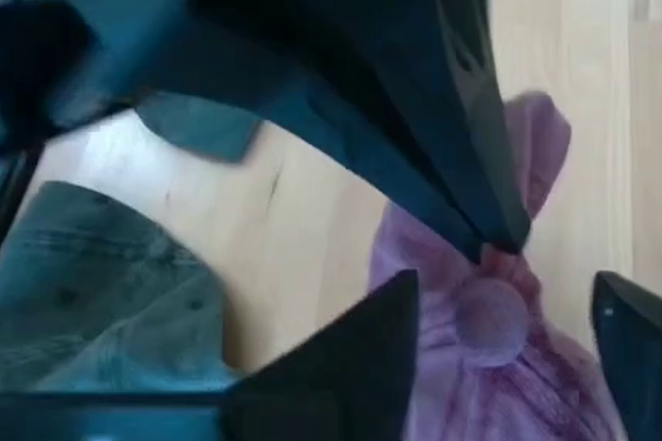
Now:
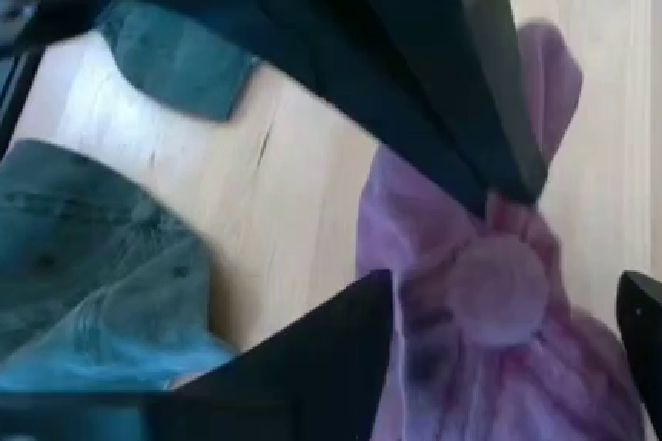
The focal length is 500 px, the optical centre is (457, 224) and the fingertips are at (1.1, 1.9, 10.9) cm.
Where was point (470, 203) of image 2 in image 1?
[468, 253]
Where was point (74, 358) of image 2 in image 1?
[96, 387]
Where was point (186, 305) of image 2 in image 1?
[202, 336]
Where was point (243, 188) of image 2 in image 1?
[255, 225]
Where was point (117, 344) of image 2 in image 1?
[138, 374]
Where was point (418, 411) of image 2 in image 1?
[426, 419]
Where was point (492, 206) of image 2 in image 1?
[485, 256]
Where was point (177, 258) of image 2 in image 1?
[191, 292]
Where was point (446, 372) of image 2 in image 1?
[448, 388]
